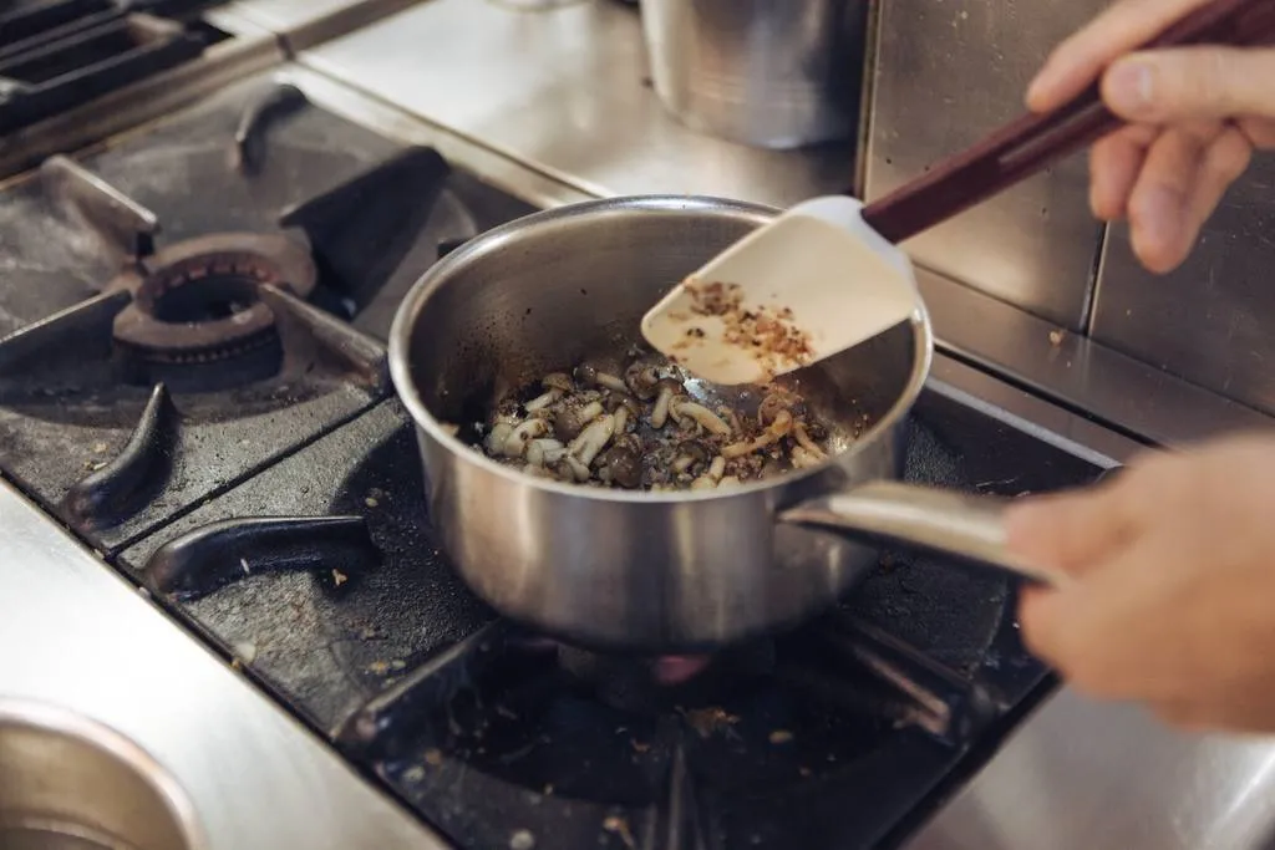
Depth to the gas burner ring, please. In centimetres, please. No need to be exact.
88 cm
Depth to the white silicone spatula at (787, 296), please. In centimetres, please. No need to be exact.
72 cm
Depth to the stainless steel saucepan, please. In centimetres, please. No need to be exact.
61 cm
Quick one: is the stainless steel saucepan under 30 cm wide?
yes
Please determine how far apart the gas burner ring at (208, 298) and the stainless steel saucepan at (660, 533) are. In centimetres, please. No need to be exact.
35 cm
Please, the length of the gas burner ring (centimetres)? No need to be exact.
9 cm
